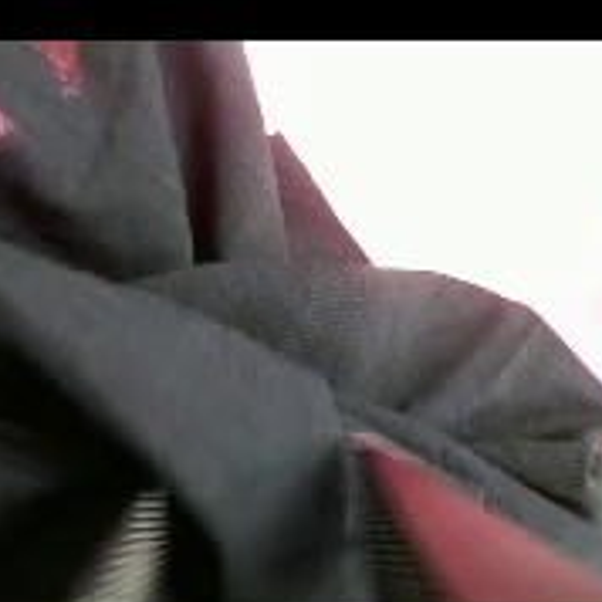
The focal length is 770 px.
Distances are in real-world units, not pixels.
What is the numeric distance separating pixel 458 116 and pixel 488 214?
3.6 centimetres

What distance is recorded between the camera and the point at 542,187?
29.6cm

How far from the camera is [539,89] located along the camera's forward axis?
29.0 cm

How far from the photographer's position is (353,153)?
0.258 m

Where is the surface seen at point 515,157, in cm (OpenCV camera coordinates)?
(7.7, -5.1, 28.9)

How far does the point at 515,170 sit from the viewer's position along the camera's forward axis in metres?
0.289

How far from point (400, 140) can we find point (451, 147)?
0.021m

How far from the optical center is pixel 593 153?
0.304 m

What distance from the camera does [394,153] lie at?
265 mm

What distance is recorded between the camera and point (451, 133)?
10.84 inches

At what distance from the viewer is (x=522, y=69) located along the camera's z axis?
0.935ft

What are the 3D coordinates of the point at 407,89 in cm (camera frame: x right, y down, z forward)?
(3.5, -7.0, 26.6)

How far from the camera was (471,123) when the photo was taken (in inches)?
10.97

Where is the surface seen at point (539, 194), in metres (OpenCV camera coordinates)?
(0.088, -0.039, 0.295)

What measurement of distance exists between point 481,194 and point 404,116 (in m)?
0.042
